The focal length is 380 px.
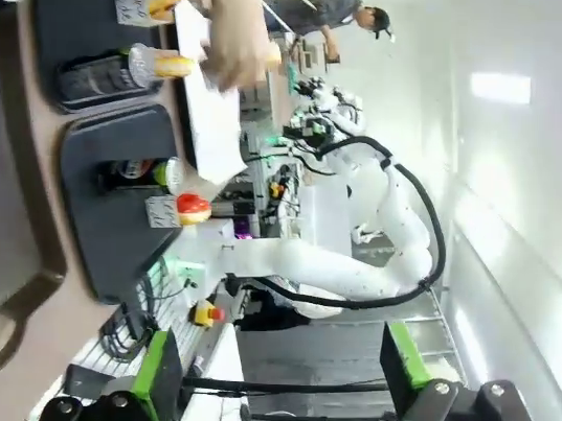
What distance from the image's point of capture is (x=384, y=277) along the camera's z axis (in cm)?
95.9

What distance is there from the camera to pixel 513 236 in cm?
278.9

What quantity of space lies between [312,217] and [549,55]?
2132 millimetres

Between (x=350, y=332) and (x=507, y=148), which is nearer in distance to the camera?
(x=507, y=148)

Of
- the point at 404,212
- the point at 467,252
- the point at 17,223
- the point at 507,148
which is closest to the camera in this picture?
the point at 17,223

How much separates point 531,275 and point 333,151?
2.46m

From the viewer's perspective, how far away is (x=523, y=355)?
2530mm

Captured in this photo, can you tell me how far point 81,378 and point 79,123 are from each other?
45.8 centimetres

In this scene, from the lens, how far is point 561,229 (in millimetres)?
2128

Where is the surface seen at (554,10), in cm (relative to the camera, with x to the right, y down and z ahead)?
(188.9, -136.2, 184.8)

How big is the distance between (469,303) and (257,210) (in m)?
2.59

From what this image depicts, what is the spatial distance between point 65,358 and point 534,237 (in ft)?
10.04

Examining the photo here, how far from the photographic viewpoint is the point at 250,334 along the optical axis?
4322 mm

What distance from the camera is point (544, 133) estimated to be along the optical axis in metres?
2.25

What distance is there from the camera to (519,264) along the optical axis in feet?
8.79

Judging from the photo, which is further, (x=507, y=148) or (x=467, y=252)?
(x=467, y=252)

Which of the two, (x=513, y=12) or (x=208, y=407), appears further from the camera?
(x=513, y=12)

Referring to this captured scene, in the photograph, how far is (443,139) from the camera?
13.875ft

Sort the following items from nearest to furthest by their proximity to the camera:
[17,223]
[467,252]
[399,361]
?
1. [399,361]
2. [17,223]
3. [467,252]

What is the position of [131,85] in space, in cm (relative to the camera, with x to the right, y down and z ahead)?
(-16.7, -14.1, 38.7)

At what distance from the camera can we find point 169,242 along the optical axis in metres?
0.68

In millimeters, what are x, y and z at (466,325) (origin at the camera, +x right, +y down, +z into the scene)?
(2055, 1266, 3728)

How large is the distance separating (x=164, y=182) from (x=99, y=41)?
239 mm
